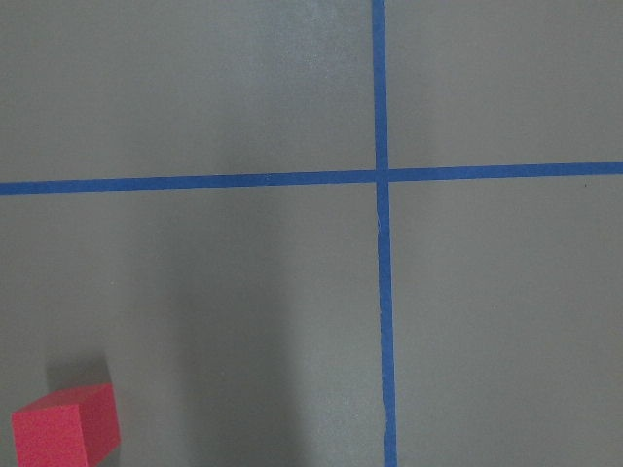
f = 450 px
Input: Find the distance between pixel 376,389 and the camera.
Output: Approximately 36.5 centimeters.
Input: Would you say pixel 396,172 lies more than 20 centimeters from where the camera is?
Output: yes
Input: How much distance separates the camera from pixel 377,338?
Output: Looks like 36.5 centimeters.
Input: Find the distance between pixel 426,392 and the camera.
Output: That's 36.4 centimeters.
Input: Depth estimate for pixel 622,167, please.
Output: Pixel 622,167 sits about 36.0 centimeters away.
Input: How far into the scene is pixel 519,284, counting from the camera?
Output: That's 36.3 centimeters.
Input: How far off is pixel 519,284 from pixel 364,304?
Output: Around 12.6 centimeters, point to point.
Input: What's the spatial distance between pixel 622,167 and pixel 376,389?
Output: Somewhere around 26.8 centimeters.
